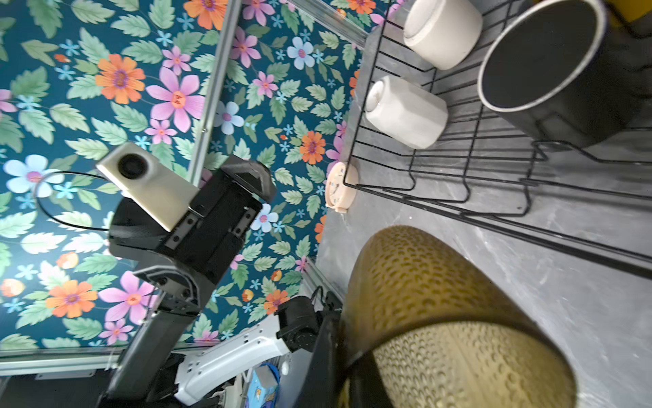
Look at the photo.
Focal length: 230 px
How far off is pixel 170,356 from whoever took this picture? Approx. 0.414 m.
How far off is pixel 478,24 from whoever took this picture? Approx. 0.328 m.
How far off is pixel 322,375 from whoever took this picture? Approx. 0.063 m.
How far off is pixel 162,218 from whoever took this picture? Approx. 0.229 m.
